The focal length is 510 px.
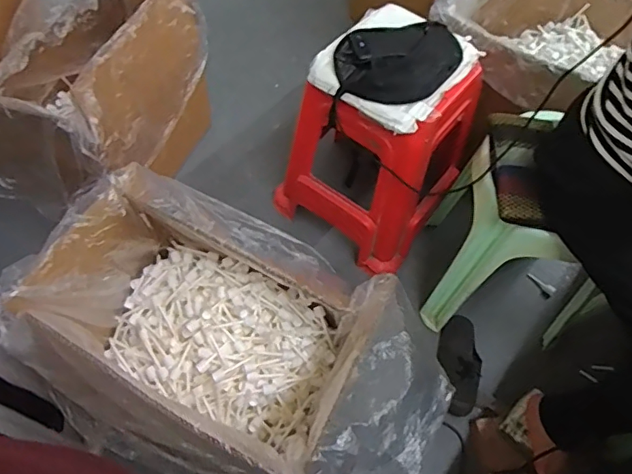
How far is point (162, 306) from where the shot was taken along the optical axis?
93.8 centimetres

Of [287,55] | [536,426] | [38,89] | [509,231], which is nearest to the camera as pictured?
[509,231]

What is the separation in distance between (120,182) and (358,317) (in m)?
0.43

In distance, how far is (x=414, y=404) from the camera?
2.309ft

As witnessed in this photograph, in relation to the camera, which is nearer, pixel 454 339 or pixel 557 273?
pixel 454 339

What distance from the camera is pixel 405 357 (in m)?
0.69

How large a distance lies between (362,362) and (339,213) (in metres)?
0.57

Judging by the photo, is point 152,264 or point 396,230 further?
point 396,230

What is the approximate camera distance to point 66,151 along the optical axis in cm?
95.6

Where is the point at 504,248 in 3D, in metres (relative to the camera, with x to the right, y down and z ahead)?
(0.355, 0.022, 0.963)

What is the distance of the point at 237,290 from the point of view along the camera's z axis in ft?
2.99

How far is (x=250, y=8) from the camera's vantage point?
1858mm

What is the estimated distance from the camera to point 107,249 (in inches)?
31.80

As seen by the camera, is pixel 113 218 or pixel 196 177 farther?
pixel 196 177

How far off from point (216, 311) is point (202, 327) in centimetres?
3.9

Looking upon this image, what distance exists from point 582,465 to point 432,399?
1.581 ft

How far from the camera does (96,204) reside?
2.614 feet

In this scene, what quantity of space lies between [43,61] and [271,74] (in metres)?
0.77

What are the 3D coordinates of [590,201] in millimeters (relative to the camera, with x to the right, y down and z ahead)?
(444, -58, 824)

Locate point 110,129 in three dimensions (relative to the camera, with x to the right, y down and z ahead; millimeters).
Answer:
(-383, -201, 962)

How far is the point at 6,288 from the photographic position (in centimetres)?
70.3

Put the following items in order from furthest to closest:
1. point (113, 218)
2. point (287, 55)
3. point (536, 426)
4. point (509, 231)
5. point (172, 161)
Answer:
point (287, 55) → point (172, 161) → point (536, 426) → point (509, 231) → point (113, 218)

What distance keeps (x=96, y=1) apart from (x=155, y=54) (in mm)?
208
